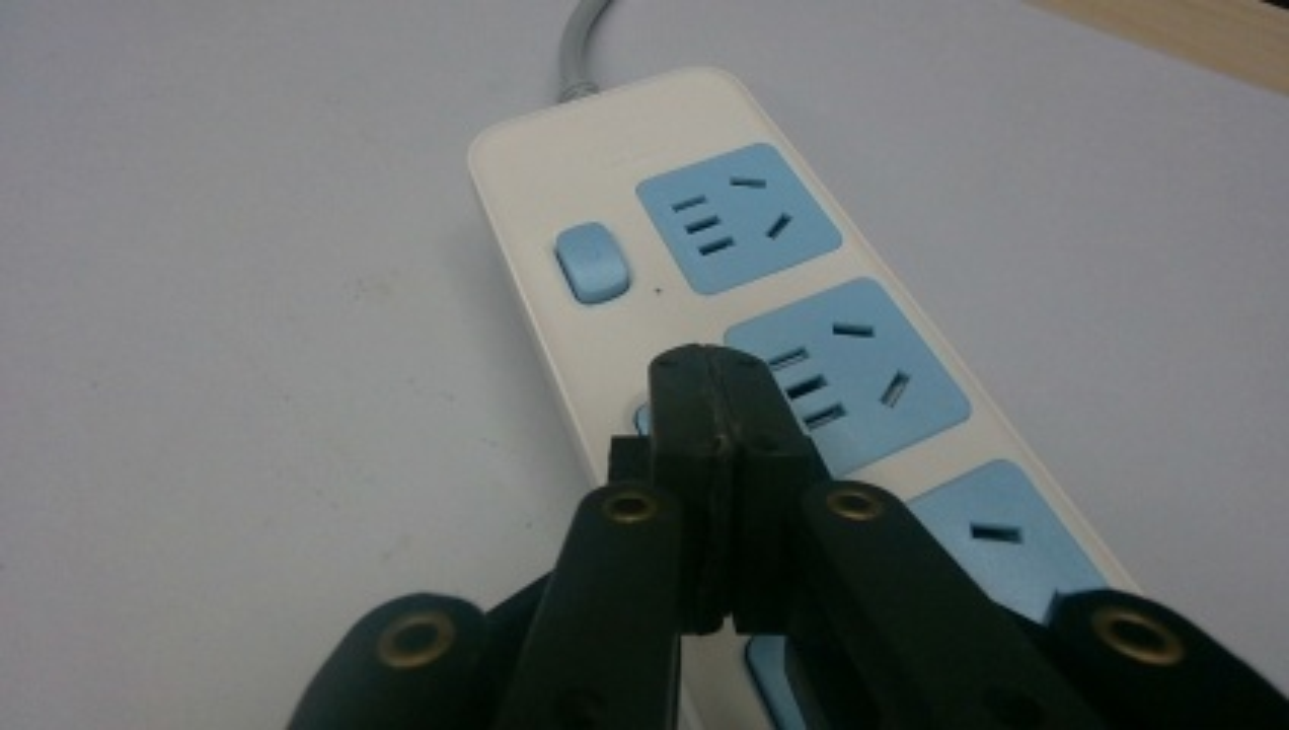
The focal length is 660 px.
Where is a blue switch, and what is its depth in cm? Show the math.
Position in the image: (588, 250)
Endpoints: (565, 275), (620, 248)
Apparent size = sqrt((620 - 565)^2 + (275 - 248)^2) = 61 px
Real size: about 1.2 cm
Distance from the camera = focal length * real size / apparent size = 660 * 1.2 / 61 = 13.0 cm
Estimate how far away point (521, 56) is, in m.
0.214
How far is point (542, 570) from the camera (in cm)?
13.1
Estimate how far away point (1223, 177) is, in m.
0.182
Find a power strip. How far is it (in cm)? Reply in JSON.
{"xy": [679, 235], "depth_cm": 13.6}
